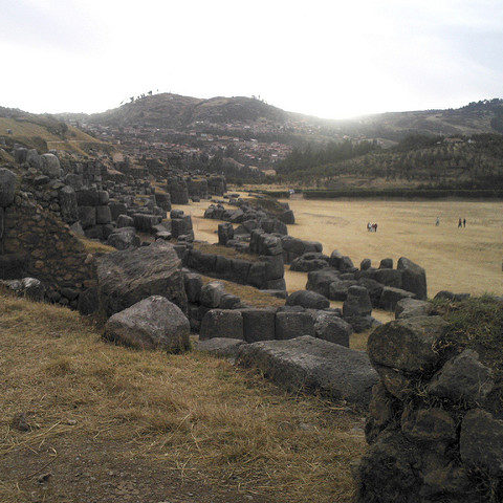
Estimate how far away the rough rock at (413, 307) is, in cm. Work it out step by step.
Opposite edges: (394, 311), (431, 307)
Physical span ≈ 29.6 cm
Span in pixels = sqrt((431 - 394)^2 + (311 - 307)^2) = 37 px
Focal length ≈ 470 px
Depth = focal length * physical span / span in pixels = 470 * 29.6 / 37 = 376.0 cm
